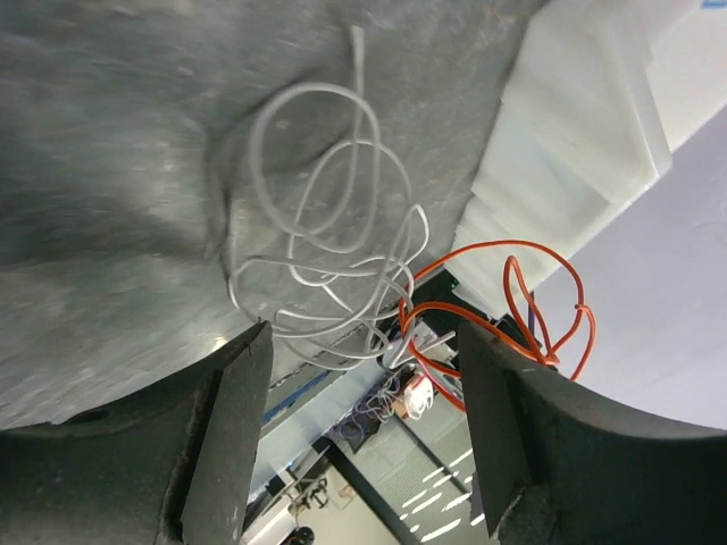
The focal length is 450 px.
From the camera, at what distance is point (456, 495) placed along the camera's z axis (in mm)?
4268

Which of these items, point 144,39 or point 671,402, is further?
point 671,402

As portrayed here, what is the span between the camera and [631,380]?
2.409 ft

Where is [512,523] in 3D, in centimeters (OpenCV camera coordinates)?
(3.0, 5.3, 9.4)

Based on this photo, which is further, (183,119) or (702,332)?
(702,332)

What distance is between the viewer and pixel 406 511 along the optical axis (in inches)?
166.28

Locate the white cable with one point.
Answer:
(324,217)

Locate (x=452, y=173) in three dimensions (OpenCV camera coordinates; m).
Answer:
(0.047, -0.057, 0.254)

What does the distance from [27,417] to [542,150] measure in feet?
0.744

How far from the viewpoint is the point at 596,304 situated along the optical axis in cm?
72.1

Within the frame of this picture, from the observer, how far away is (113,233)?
0.320ft

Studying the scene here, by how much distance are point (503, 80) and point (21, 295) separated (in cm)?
20.0

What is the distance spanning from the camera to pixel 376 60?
123mm

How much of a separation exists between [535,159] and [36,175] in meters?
0.213

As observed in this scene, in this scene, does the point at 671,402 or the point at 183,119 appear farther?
the point at 671,402

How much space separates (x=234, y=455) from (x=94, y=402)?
7.0 centimetres

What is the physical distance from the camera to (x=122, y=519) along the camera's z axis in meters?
0.062

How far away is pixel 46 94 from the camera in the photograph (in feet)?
0.221
